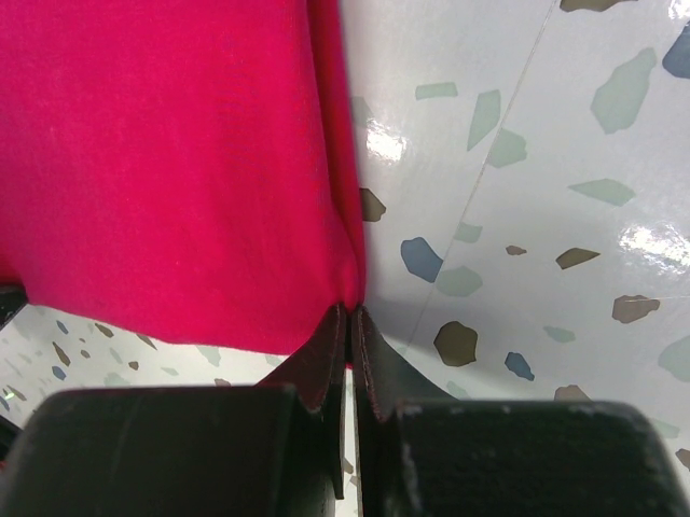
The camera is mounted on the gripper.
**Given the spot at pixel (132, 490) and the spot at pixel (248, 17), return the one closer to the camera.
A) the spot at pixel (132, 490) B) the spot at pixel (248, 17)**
A) the spot at pixel (132, 490)

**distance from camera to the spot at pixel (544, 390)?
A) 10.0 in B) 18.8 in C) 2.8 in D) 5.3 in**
D) 5.3 in

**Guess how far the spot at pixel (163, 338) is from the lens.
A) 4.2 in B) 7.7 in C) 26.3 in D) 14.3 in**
B) 7.7 in

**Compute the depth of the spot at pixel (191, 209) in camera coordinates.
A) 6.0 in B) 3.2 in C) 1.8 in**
A) 6.0 in

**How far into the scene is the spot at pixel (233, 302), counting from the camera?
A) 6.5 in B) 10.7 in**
A) 6.5 in

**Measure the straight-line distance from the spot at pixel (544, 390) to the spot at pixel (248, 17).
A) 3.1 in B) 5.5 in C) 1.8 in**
B) 5.5 in

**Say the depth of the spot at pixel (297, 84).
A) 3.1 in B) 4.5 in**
B) 4.5 in

